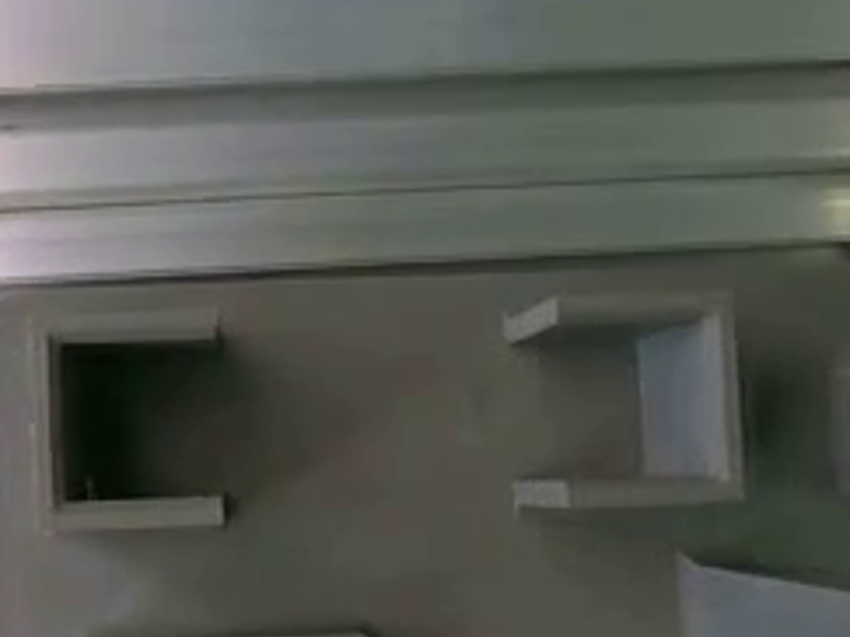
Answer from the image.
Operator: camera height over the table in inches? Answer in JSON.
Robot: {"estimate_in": 11.3}
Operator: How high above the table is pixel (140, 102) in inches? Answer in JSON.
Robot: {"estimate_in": 0.0}
